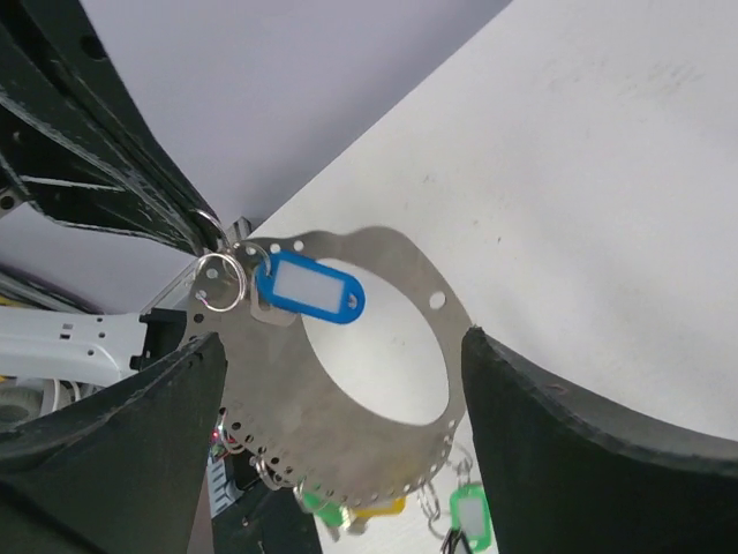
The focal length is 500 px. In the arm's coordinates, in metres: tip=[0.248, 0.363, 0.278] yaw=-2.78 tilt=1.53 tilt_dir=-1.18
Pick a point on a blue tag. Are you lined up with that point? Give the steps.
Blue tag: at (310, 289)
Where the gripper would land if lowered vertically: (588, 505)
Error right in the image ≈ -0.036 m
Error up in the image ≈ 0.049 m
Image right, in the arm's axes = (cos(yaw), sin(yaw)) = (cos(-2.78), sin(-2.78)) = (-0.935, -0.354)
Image up, in the arm's axes = (-sin(yaw), cos(yaw)) = (0.354, -0.935)
Move = error right * image right + error up * image up = -0.036 * (-0.935, -0.354) + 0.049 * (0.354, -0.935) = (0.051, -0.033) m
Goal = tip + move = (0.248, 0.363) + (0.051, -0.033) = (0.299, 0.330) m
Length of the move = sqrt(0.051^2 + (-0.033)^2) = 0.061 m
Lined up (within 0.02 m)? 0.061 >= 0.02, so no
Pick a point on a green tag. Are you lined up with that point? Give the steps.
Green tag: at (468, 508)
Where the gripper would land if lowered vertically: (588, 505)
Error right in the image ≈ -0.084 m
Error up in the image ≈ 0.009 m
Image right, in the arm's axes = (cos(yaw), sin(yaw)) = (cos(-2.78), sin(-2.78)) = (-0.935, -0.354)
Image up, in the arm's axes = (-sin(yaw), cos(yaw)) = (0.354, -0.935)
Move = error right * image right + error up * image up = -0.084 * (-0.935, -0.354) + 0.009 * (0.354, -0.935) = (0.082, 0.021) m
Goal = tip + move = (0.248, 0.363) + (0.082, 0.021) = (0.330, 0.384) m
Length of the move = sqrt(0.082^2 + 0.021^2) = 0.085 m
Lined up (within 0.02 m)? 0.085 >= 0.02, so no
